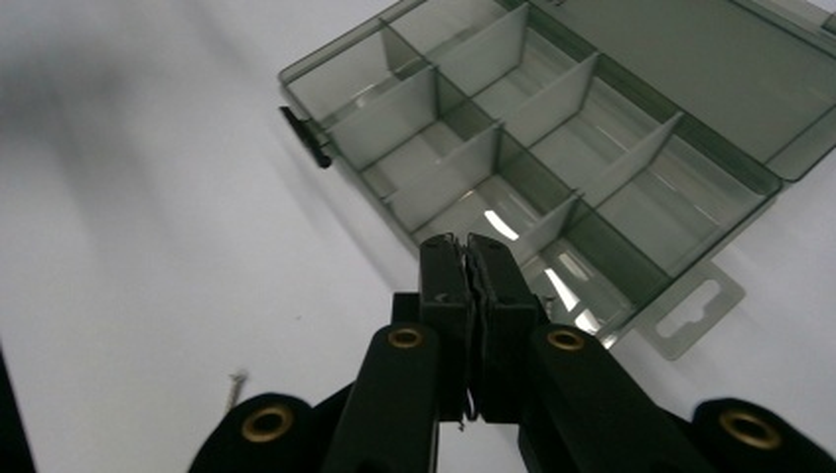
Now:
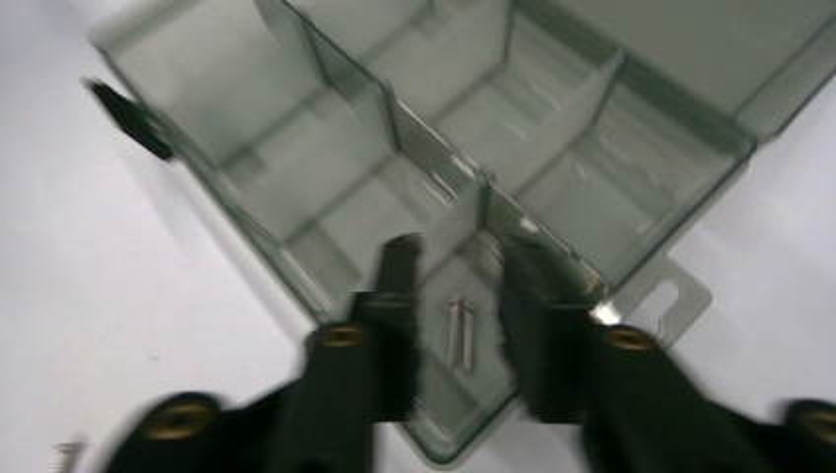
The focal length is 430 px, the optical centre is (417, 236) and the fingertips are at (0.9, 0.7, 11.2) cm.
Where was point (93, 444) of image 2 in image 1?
[253, 378]
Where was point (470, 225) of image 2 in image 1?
[554, 233]
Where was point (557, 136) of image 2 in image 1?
[623, 172]
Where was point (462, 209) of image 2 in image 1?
[552, 220]
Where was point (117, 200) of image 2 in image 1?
[268, 196]
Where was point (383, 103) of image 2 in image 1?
[496, 138]
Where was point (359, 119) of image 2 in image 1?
[475, 148]
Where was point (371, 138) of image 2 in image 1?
[479, 162]
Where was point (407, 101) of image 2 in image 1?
[516, 137]
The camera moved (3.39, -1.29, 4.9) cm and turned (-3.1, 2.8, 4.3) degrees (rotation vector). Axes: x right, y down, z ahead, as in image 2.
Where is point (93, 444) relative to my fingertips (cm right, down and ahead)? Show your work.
Same point in image 1: (253, 378)
Lens distortion: small
With the camera's turn undone = (253, 378) rotated by (3.1, -2.8, -4.3) degrees = (242, 368)
Disparity in x = 242 - 93 = 149 px
Pixels from centre = 242 - 417 = -175 px
Depth = (focal length * move right - pixels from centre * move ahead) / disparity = (430 * 3.39 - (-175) * 4.9) / 149 = (1457.7 - (-857.5)) / 149 = 2315.2 / 149 = 15.5 cm
Right of the camera ≈ -11.8 cm
Down from the camera ≈ 7.6 cm
From the fingertips = (right, down, depth) - fingertips = (-11.8, 7.6, 15.5) - (0.9, 0.7, 11.2) = (-12.7, 6.9, 4.3) cm
Between the fingers? no
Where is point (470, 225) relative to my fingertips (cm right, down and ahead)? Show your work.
Same point in image 1: (554, 233)
Lens distortion: small
With the camera's turn undone = (554, 233) rotated by (3.1, -2.8, -4.3) degrees = (530, 201)
Disparity in x = 530 - 470 = 60 px
Pixels from centre = 530 - 417 = 113 px
Depth = (focal length * move right - pixels from centre * move ahead) / disparity = (430 * 3.39 - 113 * 4.9) / 60 = (1457.7 - 553.7) / 60 = 904 / 60 = 15.1 cm
Right of the camera = (x - centre x) * depth / focal length = (470 - 417) * 15.1 / 430 = 1.9 cm
Down from the camera = (y - centre y) * depth / focal length = (225 - 236) * 15.1 / 430 = -0.4 cm
From the fingertips = (right, down, depth) - fingertips = (1.9, -0.4, 15.1) - (0.9, 0.7, 11.2) = (1.0, -1.1, 3.9) cm
Between the fingers? no
